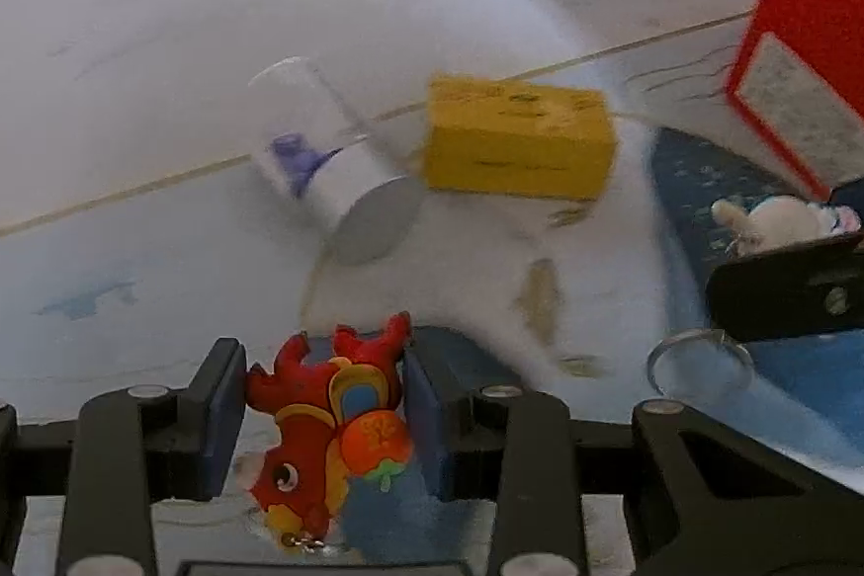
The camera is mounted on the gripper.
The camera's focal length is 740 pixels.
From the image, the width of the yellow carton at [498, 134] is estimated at 4 centimetres.
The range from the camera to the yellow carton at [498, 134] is 25 centimetres.
